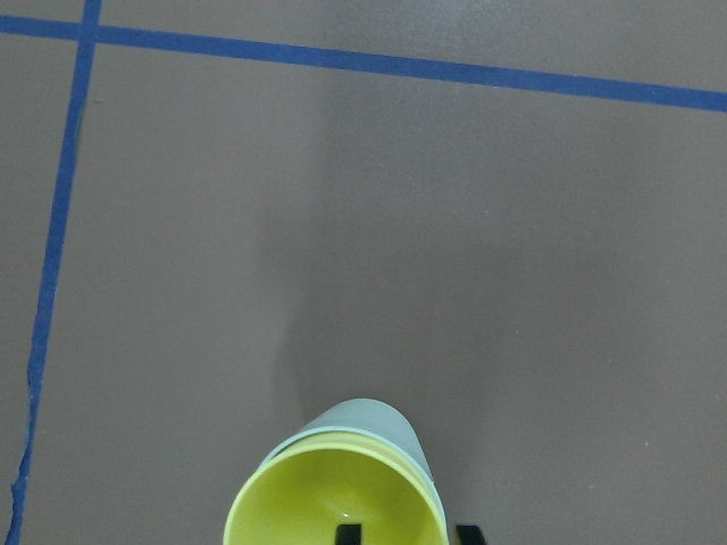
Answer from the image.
**Question:** More than 100 mm between the camera and point <262, 117>? Answer yes or no.
**Answer:** yes

**Question:** Estimate the distance between the camera and point <631, 108>. Tell me briefly.
**Answer:** Looks like 277 mm.

**Question:** Camera distance of point <72, 509>? Tell me briefly.
**Answer:** Roughly 292 mm.

**Question:** How far would I have to move to get from point <631, 108> to point <72, 509> in a straight line? Tell me briefly.
**Answer:** About 376 mm, straight-line.

**Question:** Give me the range from the camera to point <402, 26>. Answer in a sentence.
**Answer:** The camera is 286 mm from point <402, 26>.

**Question:** What's the z-distance of point <518, 396> from the camera? Tell me briefly.
**Answer:** About 278 mm.

